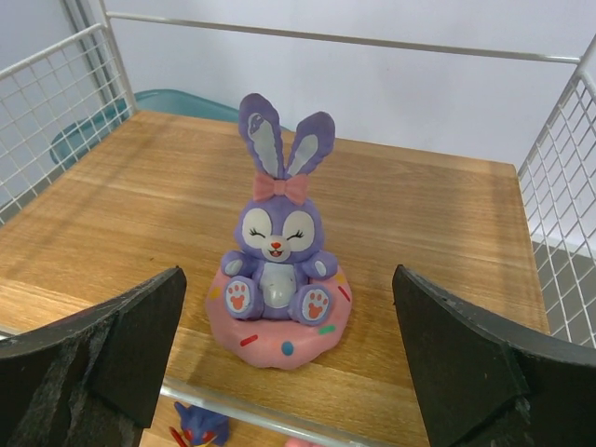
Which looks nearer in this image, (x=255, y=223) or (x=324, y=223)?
(x=255, y=223)

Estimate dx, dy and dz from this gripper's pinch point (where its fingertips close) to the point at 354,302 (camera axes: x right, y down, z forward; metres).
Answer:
(0.030, 0.016, 0.024)

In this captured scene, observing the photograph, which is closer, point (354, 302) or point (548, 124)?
point (354, 302)

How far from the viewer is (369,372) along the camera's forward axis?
15.0 centimetres

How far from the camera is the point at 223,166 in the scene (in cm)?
24.8

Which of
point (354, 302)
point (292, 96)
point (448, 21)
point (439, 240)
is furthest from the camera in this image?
point (292, 96)

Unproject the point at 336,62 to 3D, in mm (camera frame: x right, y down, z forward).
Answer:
(57, -240, 533)

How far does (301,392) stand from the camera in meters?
0.144

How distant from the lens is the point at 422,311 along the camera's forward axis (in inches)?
4.58

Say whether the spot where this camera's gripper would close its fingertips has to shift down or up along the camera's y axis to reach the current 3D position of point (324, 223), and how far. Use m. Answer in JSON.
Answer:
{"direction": "up", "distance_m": 0.022}

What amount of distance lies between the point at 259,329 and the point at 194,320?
41mm

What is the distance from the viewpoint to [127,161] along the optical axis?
0.253 metres

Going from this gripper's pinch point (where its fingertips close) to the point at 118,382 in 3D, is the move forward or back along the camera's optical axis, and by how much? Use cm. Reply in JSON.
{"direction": "back", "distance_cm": 5.6}

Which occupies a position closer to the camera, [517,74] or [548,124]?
[548,124]

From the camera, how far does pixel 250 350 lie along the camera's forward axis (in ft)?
0.458

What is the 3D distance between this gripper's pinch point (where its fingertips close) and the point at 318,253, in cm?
1.5

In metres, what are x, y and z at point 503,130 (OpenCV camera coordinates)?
(0.288, -0.134, 0.506)

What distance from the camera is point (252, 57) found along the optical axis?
580 millimetres

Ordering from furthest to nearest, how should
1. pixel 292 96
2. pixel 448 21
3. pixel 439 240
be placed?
pixel 292 96, pixel 448 21, pixel 439 240

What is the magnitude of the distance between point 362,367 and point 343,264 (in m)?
0.054

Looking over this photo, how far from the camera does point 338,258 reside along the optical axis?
0.191m

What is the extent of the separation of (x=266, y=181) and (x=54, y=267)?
0.422 ft

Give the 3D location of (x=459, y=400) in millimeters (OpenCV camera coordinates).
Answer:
(41, 44, 91)

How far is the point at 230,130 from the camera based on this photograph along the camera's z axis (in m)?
0.280

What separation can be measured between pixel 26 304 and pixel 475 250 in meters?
0.228

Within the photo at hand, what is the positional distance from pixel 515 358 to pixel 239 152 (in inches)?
8.74

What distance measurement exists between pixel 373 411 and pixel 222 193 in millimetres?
149
